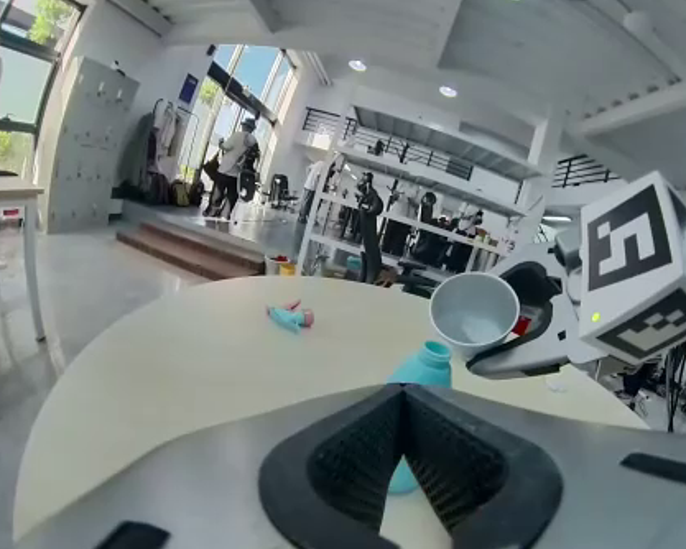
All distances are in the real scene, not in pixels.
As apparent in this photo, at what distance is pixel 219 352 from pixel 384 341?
0.947 ft

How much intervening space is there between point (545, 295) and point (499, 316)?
1.89 inches

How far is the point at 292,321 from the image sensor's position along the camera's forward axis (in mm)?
439

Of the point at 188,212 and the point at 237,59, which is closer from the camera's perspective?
the point at 188,212

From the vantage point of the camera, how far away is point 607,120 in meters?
1.370

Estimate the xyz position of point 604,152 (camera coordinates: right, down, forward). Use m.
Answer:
(3.139, -1.556, 1.806)

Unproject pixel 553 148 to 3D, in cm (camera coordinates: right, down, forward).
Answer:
(223.7, -141.0, 191.2)

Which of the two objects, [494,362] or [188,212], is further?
[188,212]

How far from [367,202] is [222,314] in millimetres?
1366

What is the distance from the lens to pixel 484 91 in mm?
2016

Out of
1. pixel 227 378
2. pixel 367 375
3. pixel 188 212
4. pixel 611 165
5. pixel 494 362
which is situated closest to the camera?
pixel 494 362

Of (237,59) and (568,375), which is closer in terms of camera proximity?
(568,375)

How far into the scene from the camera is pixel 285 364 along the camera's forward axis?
34.3cm

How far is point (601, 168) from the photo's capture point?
320.1 centimetres

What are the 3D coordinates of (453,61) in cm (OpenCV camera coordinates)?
(105.8, -229.8, 196.1)

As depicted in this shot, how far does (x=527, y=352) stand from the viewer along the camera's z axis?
0.147m

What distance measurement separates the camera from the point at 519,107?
1968 mm

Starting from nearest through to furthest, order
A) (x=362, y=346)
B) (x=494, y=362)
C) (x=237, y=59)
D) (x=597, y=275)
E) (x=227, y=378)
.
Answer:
(x=597, y=275)
(x=494, y=362)
(x=227, y=378)
(x=362, y=346)
(x=237, y=59)

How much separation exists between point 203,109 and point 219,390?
5872mm

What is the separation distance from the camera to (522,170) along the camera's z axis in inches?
72.61

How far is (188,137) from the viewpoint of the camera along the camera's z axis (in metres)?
3.904

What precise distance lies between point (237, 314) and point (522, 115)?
3.233 meters

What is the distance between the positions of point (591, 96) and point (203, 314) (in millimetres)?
3351
